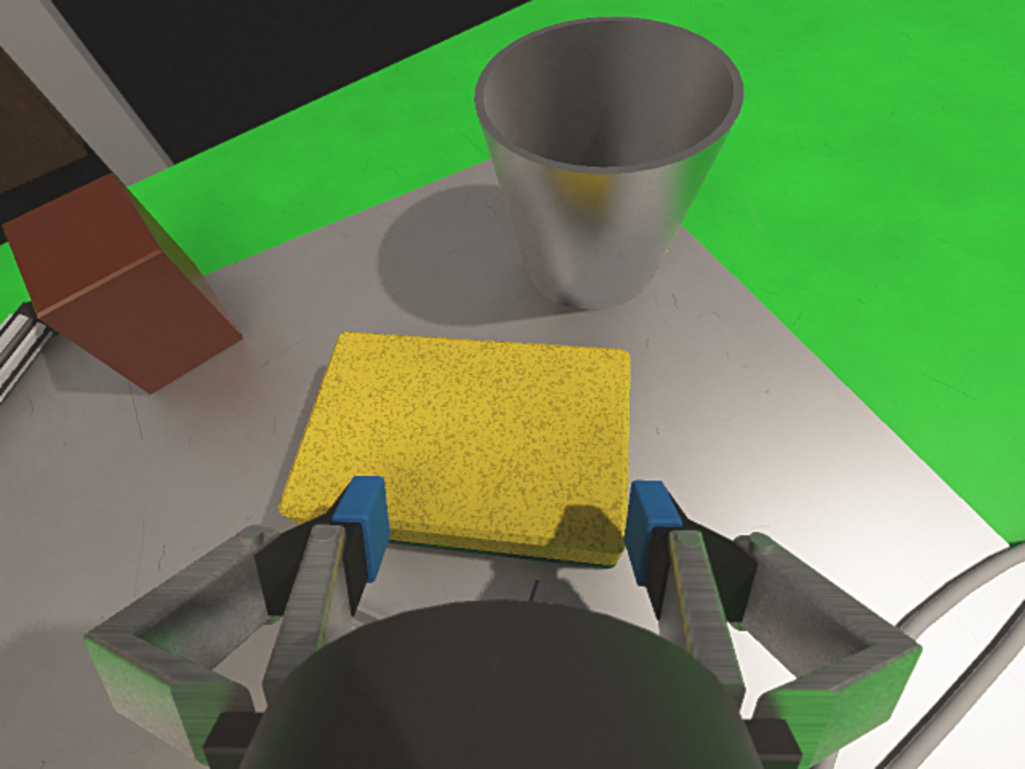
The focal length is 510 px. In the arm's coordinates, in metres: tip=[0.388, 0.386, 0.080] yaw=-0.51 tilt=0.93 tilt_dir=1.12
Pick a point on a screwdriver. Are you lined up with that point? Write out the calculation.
Screwdriver: pixel (20, 343)
Spot straight below the gripper: (512, 526)
Offset right in the image ≈ -0.213 m
Offset up in the image ≈ 0.085 m
Image right, in the arm's axes = (cos(yaw), sin(yaw)) = (cos(-0.51), sin(-0.51)) = (0.873, -0.488)
Image up, in the arm's axes = (-sin(yaw), cos(yaw)) = (0.488, 0.873)
Move = offset right × image right + offset up × image up = -0.213 × (0.873, -0.488) + 0.085 × (0.488, 0.873) = (-0.144, 0.178) m
Target = tip + move = (0.388, 0.386) + (-0.144, 0.178) = (0.244, 0.564) m
Distance to move = √((-0.144)² + 0.178²) = 0.229 m
Lined up (within 0.02 m)? 0.229 ≥ 0.02, so no
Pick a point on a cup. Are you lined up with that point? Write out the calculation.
Cup: pixel (604, 120)
Spot straight below the gripper: (512, 526)
Offset right in the image ≈ 0.037 m
Offset up in the image ≈ 0.162 m
Image right, in the arm's axes = (cos(yaw), sin(yaw)) = (cos(-0.51), sin(-0.51)) = (0.873, -0.488)
Image up, in the arm's axes = (-sin(yaw), cos(yaw)) = (0.488, 0.873)
Move = offset right × image right + offset up × image up = 0.037 × (0.873, -0.488) + 0.162 × (0.488, 0.873) = (0.111, 0.123) m
Target = tip + move = (0.388, 0.386) + (0.111, 0.123) = (0.499, 0.509) m
Distance to move = √(0.111² + 0.123²) = 0.166 m
Lined up (within 0.02 m)? 0.166 ≥ 0.02, so no
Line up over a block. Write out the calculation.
Block: pixel (119, 284)
Spot straight below the gripper: (512, 526)
Offset right in the image ≈ -0.134 m
Offset up in the image ≈ 0.078 m
Image right, in the arm's axes = (cos(yaw), sin(yaw)) = (cos(-0.51), sin(-0.51)) = (0.873, -0.488)
Image up, in the arm's axes = (-sin(yaw), cos(yaw)) = (0.488, 0.873)
Move = offset right × image right + offset up × image up = -0.134 × (0.873, -0.488) + 0.078 × (0.488, 0.873) = (-0.079, 0.133) m
Target = tip + move = (0.388, 0.386) + (-0.079, 0.133) = (0.309, 0.519) m
Distance to move = √((-0.079)² + 0.133²) = 0.155 m
Already lined up (within 0.02 m)? 0.155 ≥ 0.02, so no
